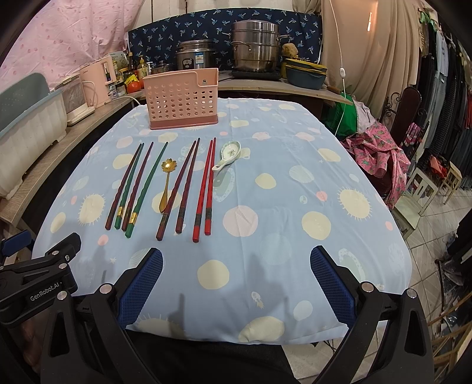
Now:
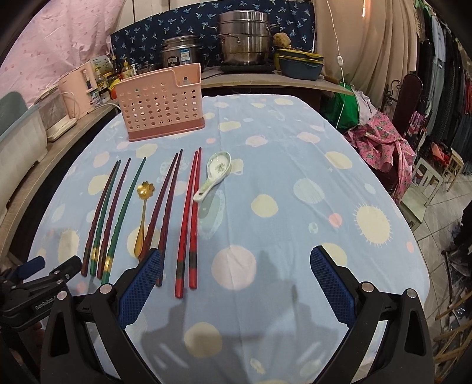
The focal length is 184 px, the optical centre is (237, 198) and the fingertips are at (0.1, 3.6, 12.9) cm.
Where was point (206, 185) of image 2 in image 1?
[221, 163]
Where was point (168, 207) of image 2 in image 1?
[189, 178]
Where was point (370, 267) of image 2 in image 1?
[351, 234]
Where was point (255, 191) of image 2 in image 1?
[259, 171]
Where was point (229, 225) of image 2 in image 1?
[238, 192]
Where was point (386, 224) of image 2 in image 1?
[366, 205]
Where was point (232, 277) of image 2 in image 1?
[238, 228]
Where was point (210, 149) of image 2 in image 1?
[223, 140]
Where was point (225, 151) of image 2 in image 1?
[236, 141]
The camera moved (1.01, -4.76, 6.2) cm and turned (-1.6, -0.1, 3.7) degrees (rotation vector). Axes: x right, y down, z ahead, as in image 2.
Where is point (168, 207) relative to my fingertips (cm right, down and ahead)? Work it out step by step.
Match in image 1: (189, 178)
Lens distortion: small
With the camera's turn undone = (189, 178) rotated by (1.6, 0.1, -3.7) degrees = (188, 176)
Disparity in y = 176 - 207 = -31 px
Pixels from centre = 176 - 198 = -22 px
Depth = (focal length * move down - pixels from centre * move ahead) / disparity = (184 * (-4.76) - (-22) * 6.2) / (-31) = (-875.84 - (-136.4)) / (-31) = -739.44 / (-31) = 23.9 cm
Right of the camera: about -9.4 cm
Down from the camera: about 1.2 cm
Offset = (right, down, depth) - fingertips = (-9.4, 1.2, 23.9) - (0.1, 3.6, 12.9) = (-9.5, -2.4, 11.0) cm
Between the fingers? no
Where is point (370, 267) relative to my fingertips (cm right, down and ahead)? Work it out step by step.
Match in image 1: (351, 234)
Lens distortion: too large to triangulate
Depth by eye: about 16.2 cm
Right of the camera: about 15.8 cm
Down from the camera: about 8.1 cm
Offset = (right, down, depth) - fingertips = (15.8, 8.1, 16.2) - (0.1, 3.6, 12.9) = (15.7, 4.5, 3.3) cm
Between the fingers? no
